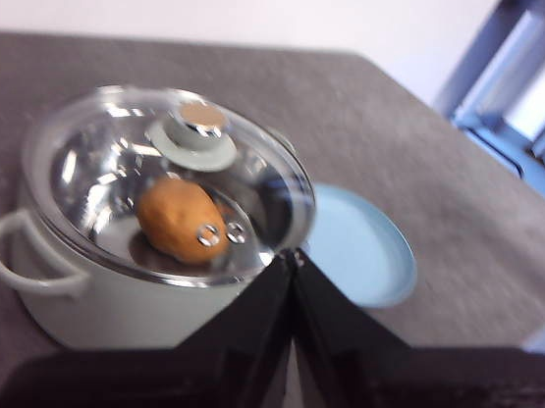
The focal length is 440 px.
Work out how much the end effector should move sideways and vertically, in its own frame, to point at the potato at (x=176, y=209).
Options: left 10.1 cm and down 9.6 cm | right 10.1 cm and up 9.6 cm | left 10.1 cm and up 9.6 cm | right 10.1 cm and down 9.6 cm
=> left 10.1 cm and down 9.6 cm
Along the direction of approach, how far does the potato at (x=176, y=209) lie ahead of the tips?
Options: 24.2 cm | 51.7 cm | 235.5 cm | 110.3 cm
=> 24.2 cm
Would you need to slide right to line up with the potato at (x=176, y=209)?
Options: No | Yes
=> No
